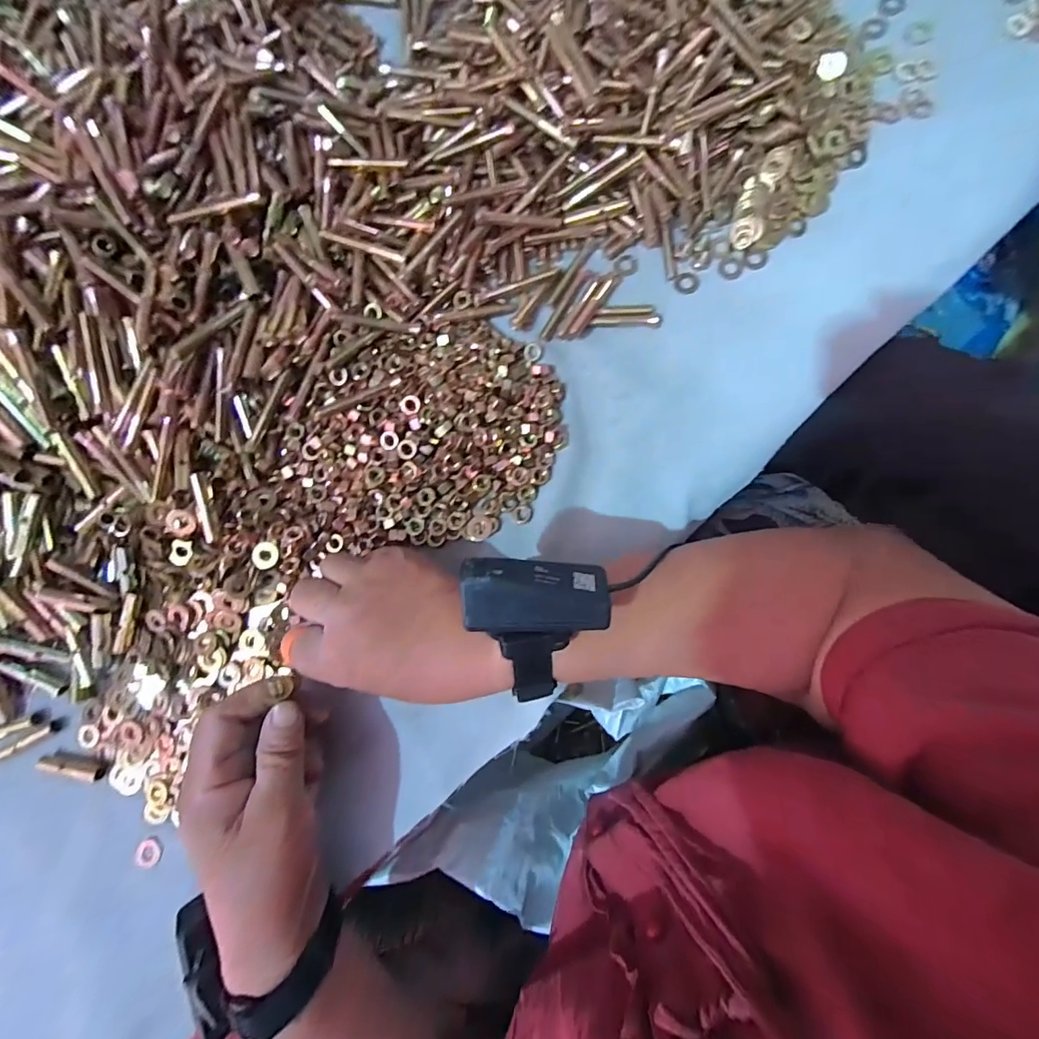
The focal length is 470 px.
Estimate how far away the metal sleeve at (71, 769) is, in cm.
31.3
